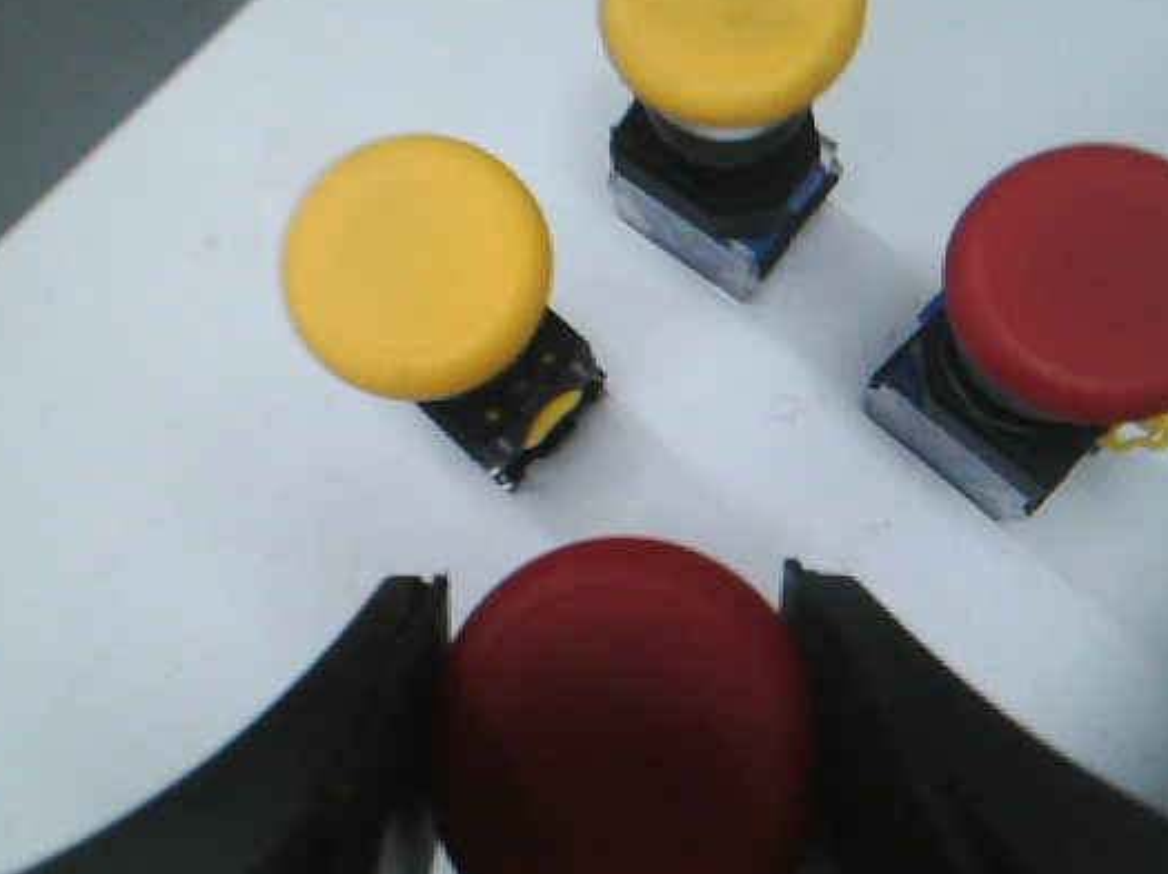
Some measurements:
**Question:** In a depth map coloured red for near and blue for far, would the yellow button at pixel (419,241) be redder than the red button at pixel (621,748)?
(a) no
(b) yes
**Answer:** a

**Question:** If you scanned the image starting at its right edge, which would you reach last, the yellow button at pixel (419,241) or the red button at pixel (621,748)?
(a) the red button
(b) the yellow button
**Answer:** b

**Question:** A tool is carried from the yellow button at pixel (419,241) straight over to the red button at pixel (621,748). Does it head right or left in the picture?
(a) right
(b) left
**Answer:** a

